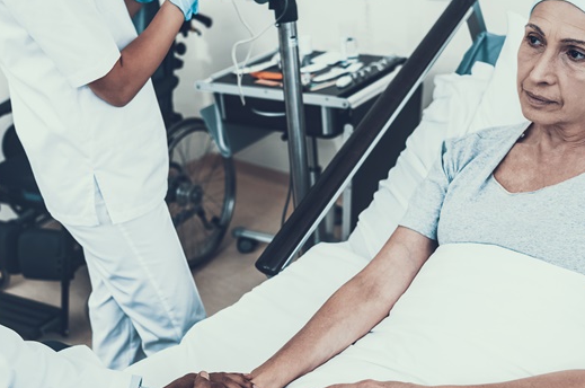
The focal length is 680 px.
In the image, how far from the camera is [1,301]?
96.1 inches

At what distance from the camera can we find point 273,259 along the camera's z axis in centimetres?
133

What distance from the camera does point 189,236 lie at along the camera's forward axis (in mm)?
2938

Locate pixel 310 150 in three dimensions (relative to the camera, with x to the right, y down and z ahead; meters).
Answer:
(0.07, -0.19, 2.96)

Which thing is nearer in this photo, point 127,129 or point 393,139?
point 127,129

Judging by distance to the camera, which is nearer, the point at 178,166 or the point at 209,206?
the point at 178,166

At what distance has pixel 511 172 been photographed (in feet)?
4.27

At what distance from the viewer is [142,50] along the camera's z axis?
142cm

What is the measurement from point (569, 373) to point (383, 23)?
5.93 ft

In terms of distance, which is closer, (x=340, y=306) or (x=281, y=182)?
(x=340, y=306)

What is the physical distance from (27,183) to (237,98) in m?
0.81

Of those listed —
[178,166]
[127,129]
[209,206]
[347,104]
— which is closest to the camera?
[127,129]

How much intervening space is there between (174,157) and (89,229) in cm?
134

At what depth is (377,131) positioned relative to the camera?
63.0 inches

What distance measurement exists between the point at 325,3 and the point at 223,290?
122cm

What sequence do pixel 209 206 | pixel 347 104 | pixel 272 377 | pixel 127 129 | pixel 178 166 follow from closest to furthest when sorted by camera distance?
pixel 272 377, pixel 127 129, pixel 347 104, pixel 178 166, pixel 209 206

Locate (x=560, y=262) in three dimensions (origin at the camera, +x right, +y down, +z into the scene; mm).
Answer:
(450, 115, 1182)

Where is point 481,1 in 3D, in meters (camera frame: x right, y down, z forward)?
(0.63, -0.65, 2.32)

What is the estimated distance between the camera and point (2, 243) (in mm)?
2368

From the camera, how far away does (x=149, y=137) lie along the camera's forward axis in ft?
5.19

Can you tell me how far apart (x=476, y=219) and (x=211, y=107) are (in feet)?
4.90

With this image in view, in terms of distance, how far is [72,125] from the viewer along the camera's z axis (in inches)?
56.8

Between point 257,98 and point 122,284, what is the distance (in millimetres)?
1008
